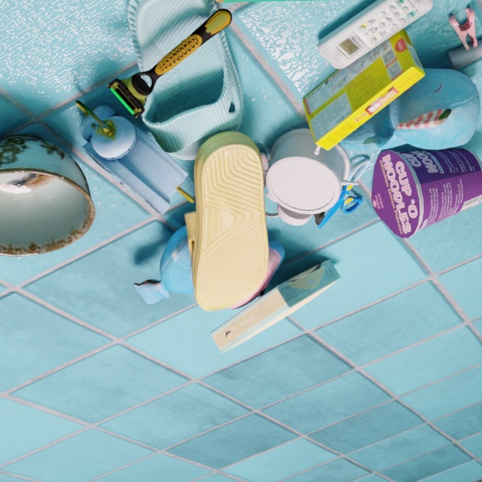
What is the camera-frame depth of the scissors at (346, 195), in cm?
110.7
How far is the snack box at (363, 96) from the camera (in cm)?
91.5
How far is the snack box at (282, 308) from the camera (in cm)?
122.1
